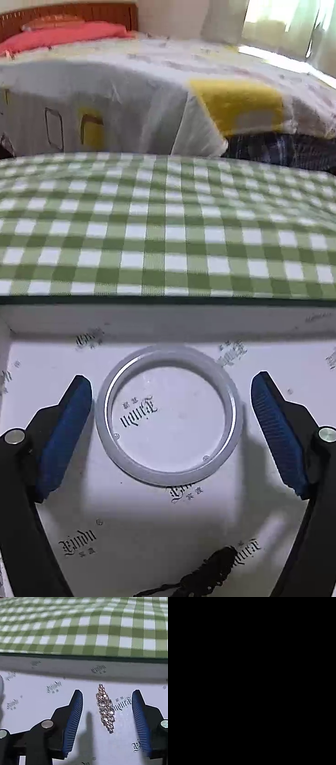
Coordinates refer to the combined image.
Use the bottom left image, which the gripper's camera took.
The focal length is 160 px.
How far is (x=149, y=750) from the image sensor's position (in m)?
0.068

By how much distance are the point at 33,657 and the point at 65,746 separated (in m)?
0.117

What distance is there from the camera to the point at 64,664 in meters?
0.161

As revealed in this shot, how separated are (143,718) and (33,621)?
24.1 centimetres

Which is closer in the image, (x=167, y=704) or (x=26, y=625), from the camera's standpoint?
(x=167, y=704)

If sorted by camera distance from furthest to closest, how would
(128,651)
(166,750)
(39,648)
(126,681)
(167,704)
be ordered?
(39,648)
(128,651)
(126,681)
(167,704)
(166,750)

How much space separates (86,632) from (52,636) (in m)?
0.052

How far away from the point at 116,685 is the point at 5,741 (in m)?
0.118

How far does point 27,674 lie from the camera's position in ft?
0.640

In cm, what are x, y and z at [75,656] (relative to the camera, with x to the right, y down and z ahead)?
(-0.9, -2.4, 15.1)

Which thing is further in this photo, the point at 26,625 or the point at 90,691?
the point at 26,625

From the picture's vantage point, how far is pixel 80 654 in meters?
0.191

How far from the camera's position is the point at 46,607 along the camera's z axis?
0.913ft

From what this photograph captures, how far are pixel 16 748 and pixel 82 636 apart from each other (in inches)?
6.30

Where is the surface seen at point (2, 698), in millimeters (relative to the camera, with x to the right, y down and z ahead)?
(-110, 27, 189)

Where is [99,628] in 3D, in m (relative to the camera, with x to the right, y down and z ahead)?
(0.019, -0.066, 0.192)

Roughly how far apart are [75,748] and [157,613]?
19.9cm

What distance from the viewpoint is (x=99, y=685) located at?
0.161 meters

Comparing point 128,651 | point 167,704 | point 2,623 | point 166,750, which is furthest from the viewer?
point 2,623

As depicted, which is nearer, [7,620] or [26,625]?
[26,625]

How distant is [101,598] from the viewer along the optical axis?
260 mm

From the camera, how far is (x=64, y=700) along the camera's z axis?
0.543ft

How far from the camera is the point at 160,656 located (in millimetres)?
161
